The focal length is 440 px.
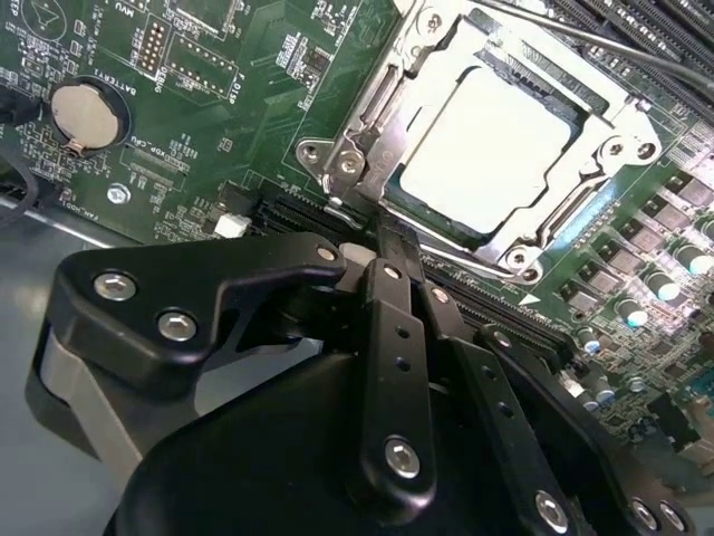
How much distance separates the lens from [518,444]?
7.8 centimetres

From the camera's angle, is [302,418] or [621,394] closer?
[302,418]

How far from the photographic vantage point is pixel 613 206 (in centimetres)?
15.5

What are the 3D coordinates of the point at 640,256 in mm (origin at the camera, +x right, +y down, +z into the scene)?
(107, -3, 164)

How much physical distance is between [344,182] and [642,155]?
0.100 m

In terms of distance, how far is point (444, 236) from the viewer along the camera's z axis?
15.8 cm

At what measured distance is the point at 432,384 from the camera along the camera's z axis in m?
0.099

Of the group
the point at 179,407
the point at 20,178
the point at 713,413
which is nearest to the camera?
the point at 179,407

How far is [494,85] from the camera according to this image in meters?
0.127

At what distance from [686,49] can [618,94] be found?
0.79 inches

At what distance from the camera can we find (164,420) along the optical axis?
6.9cm

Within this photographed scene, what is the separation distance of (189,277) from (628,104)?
0.137 metres

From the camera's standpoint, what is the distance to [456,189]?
0.144 metres

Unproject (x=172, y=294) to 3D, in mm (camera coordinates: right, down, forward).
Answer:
(-33, 5, 79)

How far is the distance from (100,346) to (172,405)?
0.015 meters

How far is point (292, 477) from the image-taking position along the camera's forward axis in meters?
0.062

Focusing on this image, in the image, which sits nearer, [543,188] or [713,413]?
[543,188]

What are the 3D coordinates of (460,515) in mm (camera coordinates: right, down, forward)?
(16, 38, 67)

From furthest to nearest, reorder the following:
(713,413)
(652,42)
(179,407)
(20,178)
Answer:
(713,413), (20,178), (652,42), (179,407)

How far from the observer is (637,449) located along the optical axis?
22.1 centimetres

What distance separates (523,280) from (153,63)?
148mm

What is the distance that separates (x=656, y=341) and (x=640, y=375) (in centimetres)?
2.1

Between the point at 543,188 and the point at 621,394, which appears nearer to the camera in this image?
the point at 543,188
